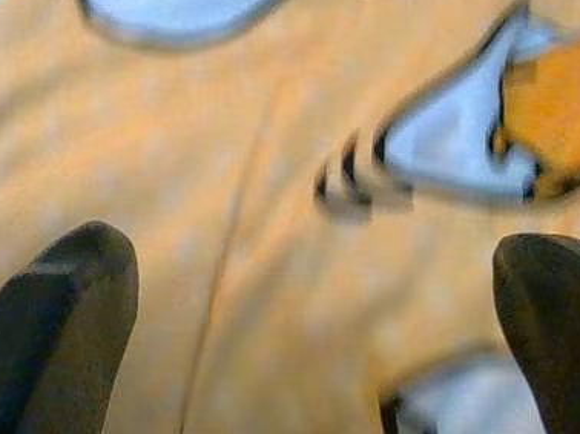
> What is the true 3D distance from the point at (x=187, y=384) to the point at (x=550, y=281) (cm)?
19.7cm
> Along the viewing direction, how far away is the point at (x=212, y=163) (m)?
0.275m
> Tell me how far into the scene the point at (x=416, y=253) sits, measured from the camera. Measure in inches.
10.1in
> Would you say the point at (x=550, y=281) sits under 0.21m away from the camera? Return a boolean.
true
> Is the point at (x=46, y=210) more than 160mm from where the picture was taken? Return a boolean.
true
